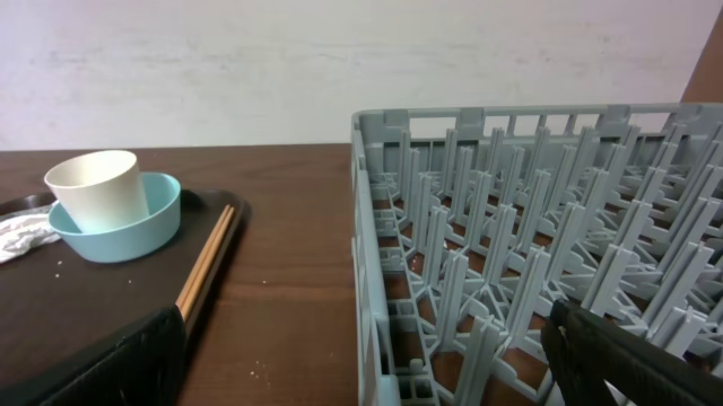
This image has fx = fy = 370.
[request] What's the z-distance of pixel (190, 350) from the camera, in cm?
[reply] 27.8
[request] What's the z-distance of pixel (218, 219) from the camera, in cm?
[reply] 42.0
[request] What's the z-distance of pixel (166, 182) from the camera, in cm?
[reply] 40.5
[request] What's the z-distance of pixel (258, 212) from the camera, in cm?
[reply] 44.2
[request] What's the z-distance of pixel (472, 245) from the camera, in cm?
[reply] 36.4
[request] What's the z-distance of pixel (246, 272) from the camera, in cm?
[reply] 35.2
